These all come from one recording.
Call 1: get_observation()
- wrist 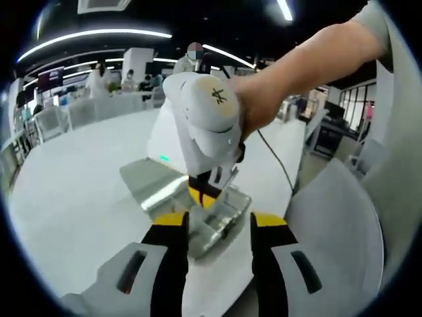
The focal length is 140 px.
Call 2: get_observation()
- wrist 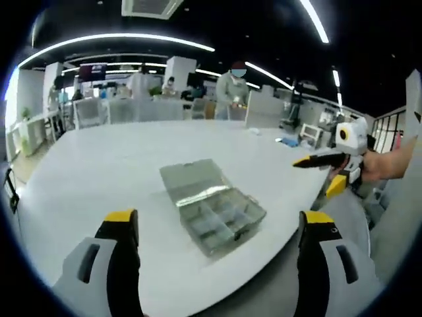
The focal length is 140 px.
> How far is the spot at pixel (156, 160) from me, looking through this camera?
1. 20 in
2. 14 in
1
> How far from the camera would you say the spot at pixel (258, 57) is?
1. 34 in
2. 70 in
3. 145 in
3
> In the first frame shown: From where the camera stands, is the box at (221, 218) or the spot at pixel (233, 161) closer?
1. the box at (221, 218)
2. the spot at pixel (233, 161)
2
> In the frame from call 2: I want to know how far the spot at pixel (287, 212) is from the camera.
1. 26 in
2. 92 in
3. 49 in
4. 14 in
4
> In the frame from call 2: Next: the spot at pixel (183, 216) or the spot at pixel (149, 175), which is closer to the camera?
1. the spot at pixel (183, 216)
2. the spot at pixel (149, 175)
1
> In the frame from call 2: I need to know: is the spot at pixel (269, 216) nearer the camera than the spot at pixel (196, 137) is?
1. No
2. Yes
2
